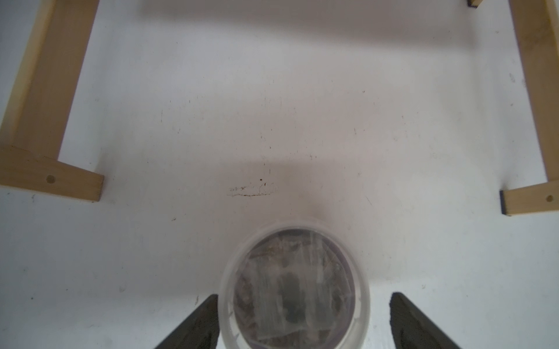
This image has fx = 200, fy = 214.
depth at the point at (344,224):
151 millimetres.
nearer to lens (the point at (518,322) / the point at (465,68)):
The point at (518,322).
the point at (344,224) to the point at (229,140) straight line:
110 millimetres.
direct distance the point at (468,255)–the point at (518,322):
58 millimetres.
distance camera to the point at (322,97):
171 millimetres.
distance between the point at (465,68) and the point at (322,97):
146 millimetres.
